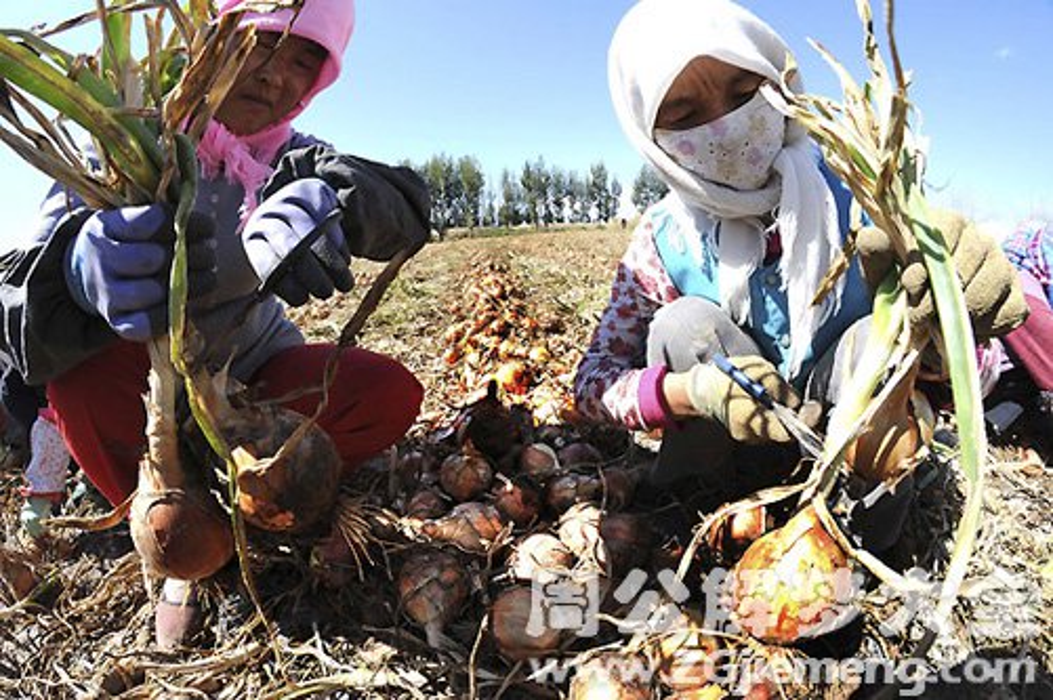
Prompt: How far back from the lens is the gray work glove at (972, 268)? [millimeters] Reply in plain English.
Response: Judging by eye, the gray work glove at (972, 268) is 586mm from the camera.

